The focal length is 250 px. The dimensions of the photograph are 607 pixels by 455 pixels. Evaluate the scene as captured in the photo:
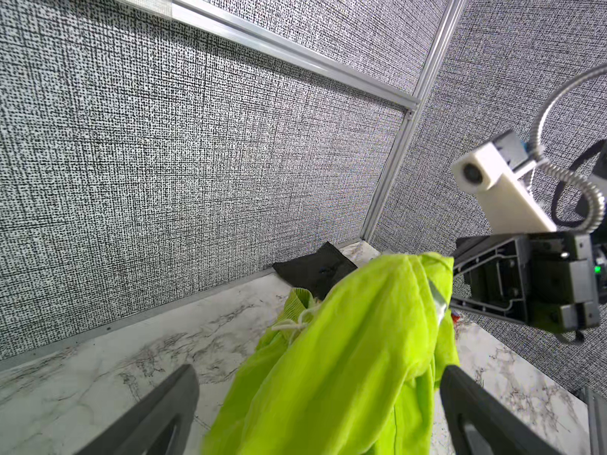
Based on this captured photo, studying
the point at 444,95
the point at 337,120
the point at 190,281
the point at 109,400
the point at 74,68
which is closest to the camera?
the point at 74,68

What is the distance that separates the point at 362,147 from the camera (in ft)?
2.509

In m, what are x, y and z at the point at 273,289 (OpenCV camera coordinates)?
(-0.071, 0.145, 0.628)

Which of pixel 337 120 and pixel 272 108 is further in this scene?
pixel 337 120

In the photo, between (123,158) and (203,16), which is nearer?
(203,16)

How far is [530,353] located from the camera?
683 mm

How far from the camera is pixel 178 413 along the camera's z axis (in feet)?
0.278

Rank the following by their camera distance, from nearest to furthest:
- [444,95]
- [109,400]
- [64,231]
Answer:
1. [109,400]
2. [64,231]
3. [444,95]

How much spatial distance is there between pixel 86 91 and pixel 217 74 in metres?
0.176

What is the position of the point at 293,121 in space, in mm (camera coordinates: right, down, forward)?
(-20, -219, 566)

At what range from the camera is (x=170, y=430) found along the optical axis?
0.083 m

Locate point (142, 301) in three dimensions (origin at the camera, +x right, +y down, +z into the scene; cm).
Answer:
(-31.7, 13.7, 51.6)

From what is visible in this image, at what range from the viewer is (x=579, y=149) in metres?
0.563

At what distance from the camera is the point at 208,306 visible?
544 millimetres

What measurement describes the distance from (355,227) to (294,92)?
550 mm

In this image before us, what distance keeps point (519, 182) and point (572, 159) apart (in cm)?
60.2

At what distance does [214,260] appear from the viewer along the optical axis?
0.598 meters

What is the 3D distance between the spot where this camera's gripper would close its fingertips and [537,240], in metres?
0.207

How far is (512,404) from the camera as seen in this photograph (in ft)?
1.690

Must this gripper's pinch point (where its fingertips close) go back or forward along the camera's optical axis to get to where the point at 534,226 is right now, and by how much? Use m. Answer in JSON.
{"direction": "forward", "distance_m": 0.107}

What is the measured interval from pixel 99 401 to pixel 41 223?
247mm

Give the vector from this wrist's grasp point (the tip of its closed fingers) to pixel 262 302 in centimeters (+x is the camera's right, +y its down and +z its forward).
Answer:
(-9.6, 10.8, 49.4)

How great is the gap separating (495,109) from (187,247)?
2.760 ft

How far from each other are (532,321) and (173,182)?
514 millimetres

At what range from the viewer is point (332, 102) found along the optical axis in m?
0.608

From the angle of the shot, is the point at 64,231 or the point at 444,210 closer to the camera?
the point at 64,231

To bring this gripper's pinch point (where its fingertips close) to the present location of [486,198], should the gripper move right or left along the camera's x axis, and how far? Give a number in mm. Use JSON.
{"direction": "right", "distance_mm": 160}
